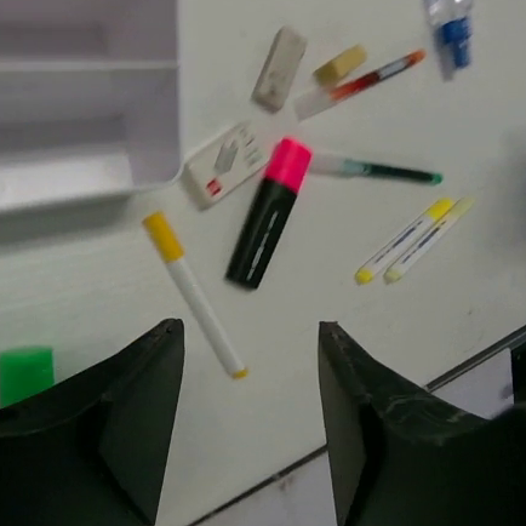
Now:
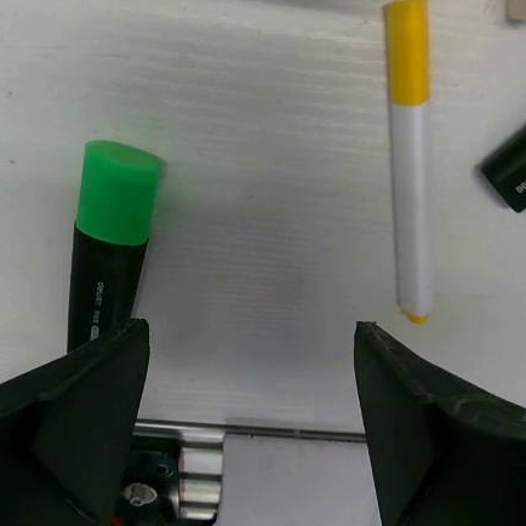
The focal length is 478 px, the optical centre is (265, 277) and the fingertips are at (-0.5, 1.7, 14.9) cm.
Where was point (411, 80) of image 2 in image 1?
[171, 247]
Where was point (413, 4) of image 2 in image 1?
[156, 215]
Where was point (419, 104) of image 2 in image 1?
[181, 257]
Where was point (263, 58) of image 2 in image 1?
[89, 267]
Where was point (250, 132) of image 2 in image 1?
[98, 308]
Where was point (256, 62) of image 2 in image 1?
[86, 270]
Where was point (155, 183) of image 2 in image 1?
[51, 358]
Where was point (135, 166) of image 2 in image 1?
[37, 351]
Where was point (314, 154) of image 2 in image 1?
[139, 305]
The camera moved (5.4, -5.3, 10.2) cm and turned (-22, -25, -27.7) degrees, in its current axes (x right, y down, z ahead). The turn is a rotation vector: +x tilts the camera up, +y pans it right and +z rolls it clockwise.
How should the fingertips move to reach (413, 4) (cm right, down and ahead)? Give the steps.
Match in image 1: (156, 215)
Lens distortion: too large to triangulate
Depth by eye ≈ 13.9 cm
Right of the camera ≈ 4.4 cm
Down from the camera ≈ -8.1 cm
Offset = (right, down, depth) − fingertips = (4.4, -8.1, 13.9) − (-0.5, 1.7, 14.9) = (4.9, -9.8, -1.0) cm
Would the fingertips close on that exact spot? no
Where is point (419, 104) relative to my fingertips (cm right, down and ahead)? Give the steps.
Match in image 1: (181, 257)
Lens distortion: too large to triangulate
Depth by eye ≈ 15.4 cm
Right of the camera = (x − centre x) × depth / focal length = (419 − 265) × 15.4 / 478 = 5.0 cm
Down from the camera = (y − centre y) × depth / focal length = (104 − 277) × 15.4 / 478 = -5.6 cm
Offset = (right, down, depth) − fingertips = (5.0, -5.6, 15.4) − (-0.5, 1.7, 14.9) = (5.5, -7.3, 0.5) cm
Would the fingertips close on that exact spot? no
